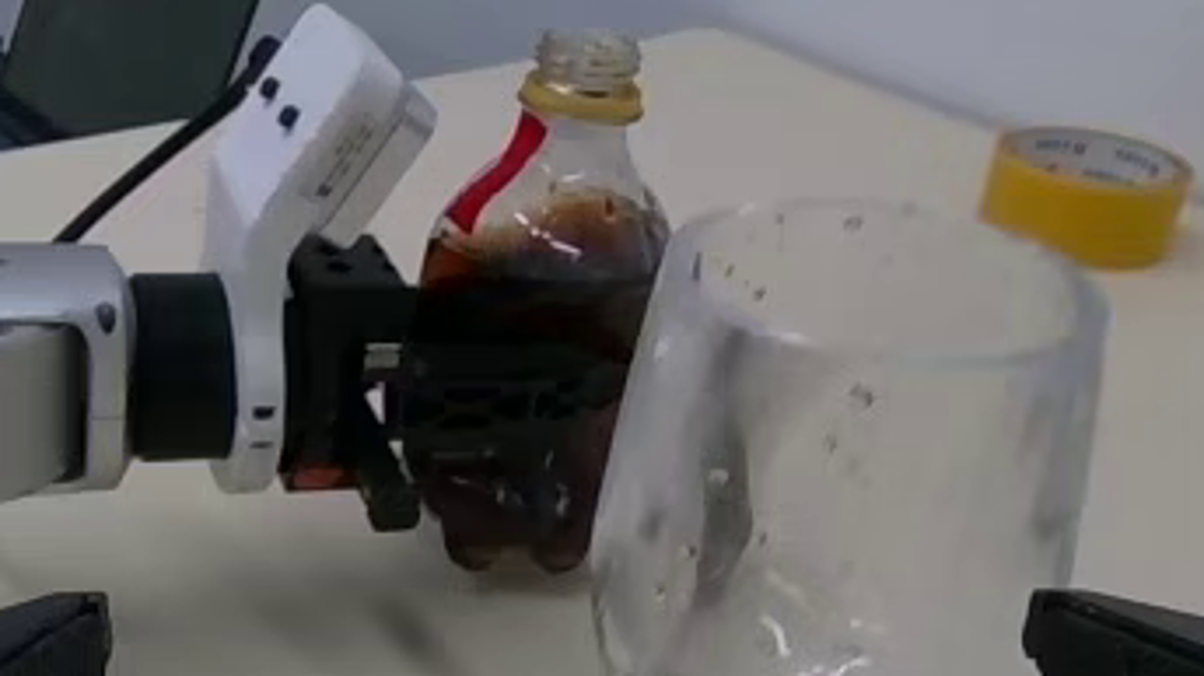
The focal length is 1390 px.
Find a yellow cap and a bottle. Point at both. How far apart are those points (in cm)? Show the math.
Yellow cap: at (1100, 197), depth ~ 61.9 cm
Bottle: at (540, 260), depth ~ 35.7 cm
Offset across the image ~ 28.5 cm
Depth offset = 61.9 - 35.7 = 26.2 cm
Straight-line distance = sqrt(offset across the image**2 + depth offset**2) = sqrt(28.5**2 + 26.2**2) = 38.7 cm
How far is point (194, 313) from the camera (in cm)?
34.1
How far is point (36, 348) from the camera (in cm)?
31.8
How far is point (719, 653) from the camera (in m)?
0.198
